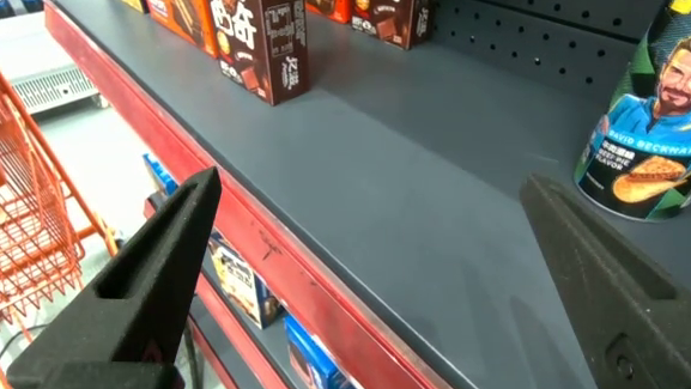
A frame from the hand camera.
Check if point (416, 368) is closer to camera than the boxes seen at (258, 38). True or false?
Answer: true
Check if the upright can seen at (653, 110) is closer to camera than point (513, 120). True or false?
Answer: true
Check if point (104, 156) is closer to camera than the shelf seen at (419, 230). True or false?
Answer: false
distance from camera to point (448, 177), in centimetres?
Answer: 29.8 centimetres
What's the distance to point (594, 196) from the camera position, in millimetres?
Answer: 280 millimetres
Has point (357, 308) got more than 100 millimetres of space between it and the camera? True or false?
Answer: true
